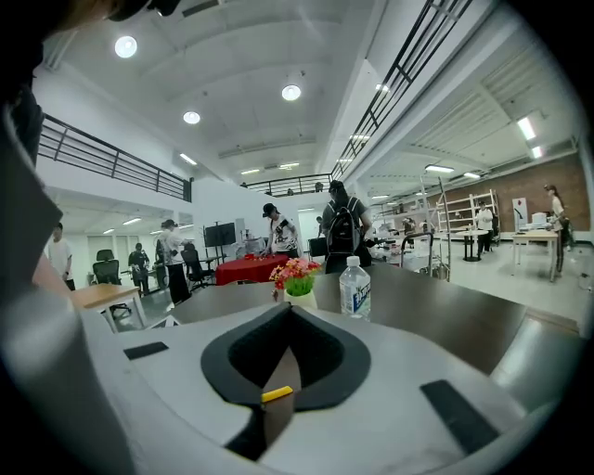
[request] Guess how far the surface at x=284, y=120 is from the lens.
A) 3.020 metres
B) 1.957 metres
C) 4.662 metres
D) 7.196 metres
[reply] C
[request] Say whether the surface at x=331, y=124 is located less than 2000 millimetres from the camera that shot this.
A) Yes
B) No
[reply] B
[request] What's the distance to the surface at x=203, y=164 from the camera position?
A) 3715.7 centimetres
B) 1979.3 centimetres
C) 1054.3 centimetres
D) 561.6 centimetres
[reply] D
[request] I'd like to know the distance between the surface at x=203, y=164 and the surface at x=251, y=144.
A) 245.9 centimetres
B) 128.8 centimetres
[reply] A
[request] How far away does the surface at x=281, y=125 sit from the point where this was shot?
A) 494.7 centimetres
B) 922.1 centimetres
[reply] A
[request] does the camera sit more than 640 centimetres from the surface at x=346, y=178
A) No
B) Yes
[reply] A
